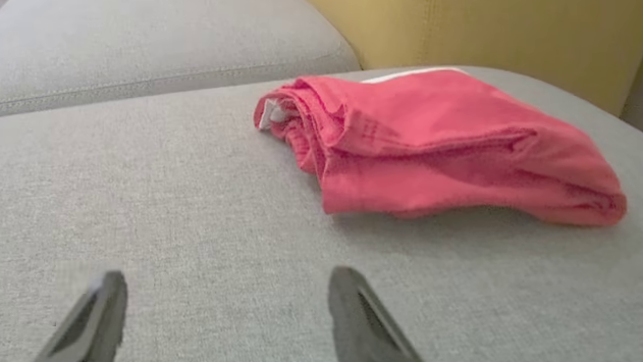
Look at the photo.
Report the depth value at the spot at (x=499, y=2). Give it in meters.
Roughly 0.593 meters from the viewpoint.
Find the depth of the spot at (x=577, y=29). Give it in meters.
Roughly 0.635 meters from the viewpoint.
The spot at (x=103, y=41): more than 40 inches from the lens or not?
Nope.
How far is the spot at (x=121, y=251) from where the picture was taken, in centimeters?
Estimated at 23.3 centimeters.
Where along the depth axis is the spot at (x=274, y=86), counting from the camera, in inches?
About 17.8 inches from the camera.
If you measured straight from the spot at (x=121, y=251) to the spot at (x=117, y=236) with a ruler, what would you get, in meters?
~0.013 meters
